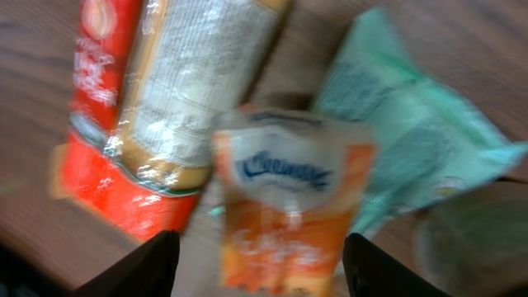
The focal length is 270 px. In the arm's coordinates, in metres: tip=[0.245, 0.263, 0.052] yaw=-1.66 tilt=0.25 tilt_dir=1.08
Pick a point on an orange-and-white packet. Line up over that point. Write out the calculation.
Orange-and-white packet: pixel (294, 156)
Going straight down, the gripper lands at: (287, 175)
Offset right in the image ~ 0.010 m
Offset up in the image ~ 0.034 m
Image right, in the arm's axes = (cos(yaw), sin(yaw)) = (cos(-1.66), sin(-1.66)) = (-0.089, -0.996)
Image up, in the arm's axes = (-sin(yaw), cos(yaw)) = (0.996, -0.089)
Move = offset right * image right + offset up * image up = 0.010 * (-0.089, -0.996) + 0.034 * (0.996, -0.089) = (0.033, -0.013) m
Goal = tip + move = (0.245, 0.263) + (0.033, -0.013) = (0.278, 0.250) m
Distance to move = sqrt(0.033**2 + (-0.013)**2) = 0.035 m
Lined up before the move (within 0.02 m)? 0.035 >= 0.02, so no
